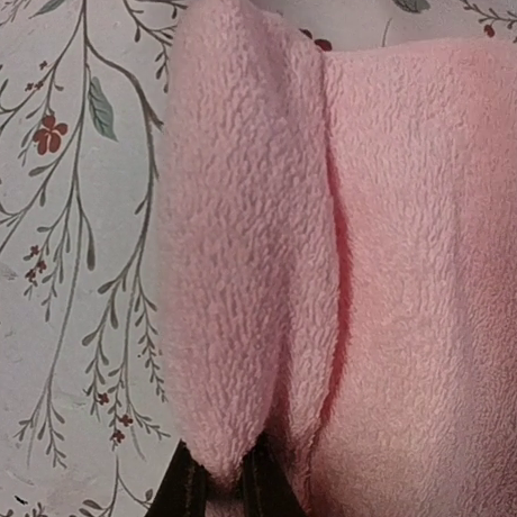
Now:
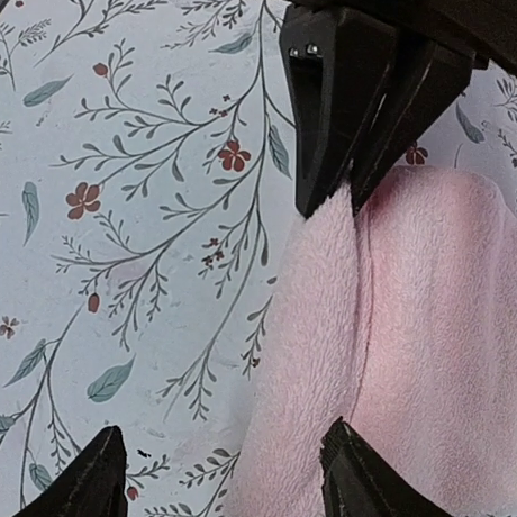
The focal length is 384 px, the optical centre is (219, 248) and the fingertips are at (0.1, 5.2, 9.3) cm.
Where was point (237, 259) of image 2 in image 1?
[60, 267]
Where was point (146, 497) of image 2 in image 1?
out of view
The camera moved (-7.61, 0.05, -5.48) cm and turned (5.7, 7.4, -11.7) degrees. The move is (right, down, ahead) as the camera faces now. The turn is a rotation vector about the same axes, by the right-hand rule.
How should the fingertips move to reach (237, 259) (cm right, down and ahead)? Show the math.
Match in image 1: (60, 267)
Lens distortion: small
With the camera's turn undone = (60, 267) rotated by (-5.7, -7.4, 11.7) degrees = (-7, 267)
Shift in x = -7 - 237 = -244 px
Pixels from centre = -7 - 219 = -226 px
Depth = (focal length · move right - pixels from centre · move ahead) / shift = (384 · (-7.61) - (-226) · (-5.48)) / (-244) = (-2922.24 - 1238.48) / (-244) = -4160.72 / (-244) = 17.1 cm
Right of the camera = (x - centre x) · depth / focal length = (237 - 219) · 17.1 / 384 = 0.8 cm
Down from the camera = (y - centre y) · depth / focal length = (259 - 248) · 17.1 / 384 = 0.5 cm
Offset = (right, down, depth) - fingertips = (0.8, 0.5, 17.1) - (0.1, 5.2, 9.3) = (0.7, -4.7, 7.8) cm
Between the fingers? no
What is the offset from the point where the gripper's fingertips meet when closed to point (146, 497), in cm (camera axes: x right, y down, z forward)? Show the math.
Match in image 1: out of view, so can't triangulate
Estimated depth ≈ 14.0 cm
Right of the camera ≈ -3.2 cm
Down from the camera ≈ 10.8 cm
Offset = (right, down, depth) - fingertips = (-3.2, 10.8, 14.0) - (0.1, 5.2, 9.3) = (-3.3, 5.6, 4.7) cm
Between the fingers? no
